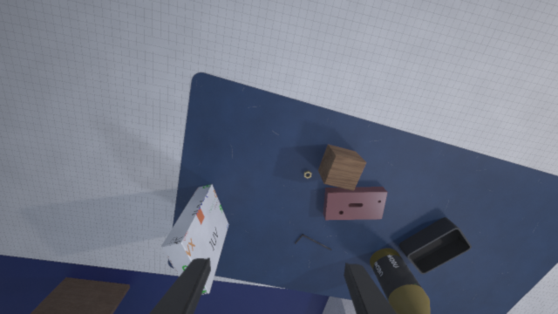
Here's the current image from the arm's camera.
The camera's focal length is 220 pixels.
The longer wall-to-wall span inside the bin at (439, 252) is 3.3 in.
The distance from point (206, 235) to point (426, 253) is 14.6 in.
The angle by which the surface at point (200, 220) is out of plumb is 0 deg.
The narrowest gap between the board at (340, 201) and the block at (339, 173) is 0.7 in.
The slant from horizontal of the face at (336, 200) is 0 deg.
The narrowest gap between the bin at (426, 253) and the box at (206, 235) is 11.4 in.
